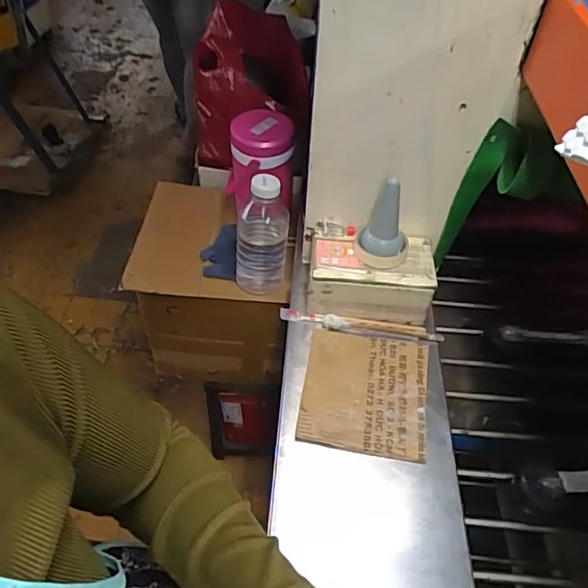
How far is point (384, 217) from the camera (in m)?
0.742
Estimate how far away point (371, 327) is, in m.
0.807
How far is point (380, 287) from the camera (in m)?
0.794
